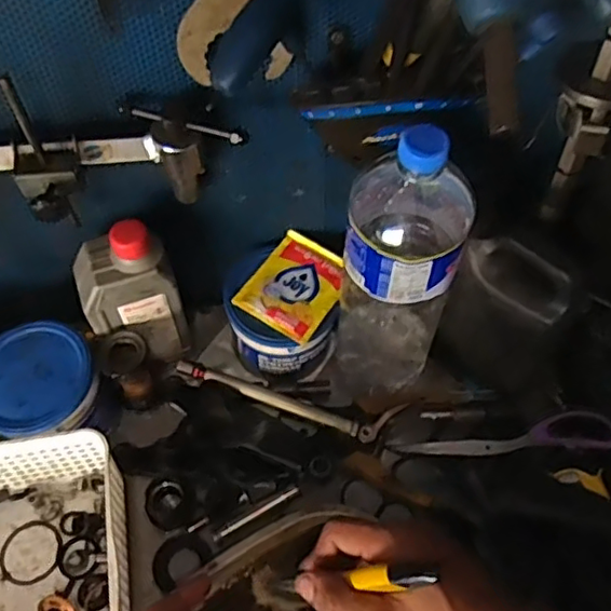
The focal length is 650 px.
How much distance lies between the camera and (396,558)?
0.398m

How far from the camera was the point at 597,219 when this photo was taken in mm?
576

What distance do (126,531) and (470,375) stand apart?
13.80 inches

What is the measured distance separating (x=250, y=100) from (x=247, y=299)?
181mm

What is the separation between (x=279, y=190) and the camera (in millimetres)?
575

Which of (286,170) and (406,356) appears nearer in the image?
(286,170)

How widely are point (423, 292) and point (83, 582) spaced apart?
1.209ft

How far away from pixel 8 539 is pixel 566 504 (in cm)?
47.2

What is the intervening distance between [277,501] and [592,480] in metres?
0.275

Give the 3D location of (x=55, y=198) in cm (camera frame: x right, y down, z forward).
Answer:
(-17.4, -7.5, 45.6)

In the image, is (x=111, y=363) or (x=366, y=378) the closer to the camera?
(x=111, y=363)

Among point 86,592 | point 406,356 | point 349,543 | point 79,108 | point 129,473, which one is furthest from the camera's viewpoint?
point 406,356

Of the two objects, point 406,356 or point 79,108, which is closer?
point 79,108

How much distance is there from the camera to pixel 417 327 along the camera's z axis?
2.150 ft

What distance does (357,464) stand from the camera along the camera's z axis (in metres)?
0.603

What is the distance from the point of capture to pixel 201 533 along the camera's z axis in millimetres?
570

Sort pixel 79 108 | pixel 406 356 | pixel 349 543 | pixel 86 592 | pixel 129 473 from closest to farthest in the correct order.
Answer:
1. pixel 349 543
2. pixel 79 108
3. pixel 86 592
4. pixel 129 473
5. pixel 406 356

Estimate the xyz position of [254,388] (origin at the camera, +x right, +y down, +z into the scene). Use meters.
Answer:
(-0.049, 0.079, 0.624)

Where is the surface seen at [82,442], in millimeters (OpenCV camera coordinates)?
(-186, 114, 547)

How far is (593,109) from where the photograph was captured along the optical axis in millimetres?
460

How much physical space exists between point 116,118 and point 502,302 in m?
0.332

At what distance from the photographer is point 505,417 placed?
62.7 cm

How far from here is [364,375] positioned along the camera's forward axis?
642mm
